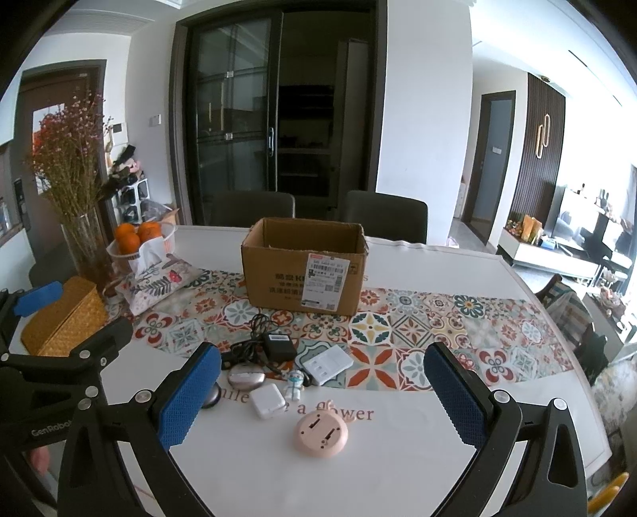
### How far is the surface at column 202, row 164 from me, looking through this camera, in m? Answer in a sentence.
The scene depth at the surface at column 202, row 164 is 1.67 meters.

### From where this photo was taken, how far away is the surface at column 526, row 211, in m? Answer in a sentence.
From the viewpoint of this photo, the surface at column 526, row 211 is 2.09 meters away.

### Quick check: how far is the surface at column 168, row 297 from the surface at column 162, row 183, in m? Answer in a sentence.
Taking depth into account, the surface at column 168, row 297 and the surface at column 162, row 183 are 1.69 meters apart.

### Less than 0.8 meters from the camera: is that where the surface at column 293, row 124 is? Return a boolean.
false

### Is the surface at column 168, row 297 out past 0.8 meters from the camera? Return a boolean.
false

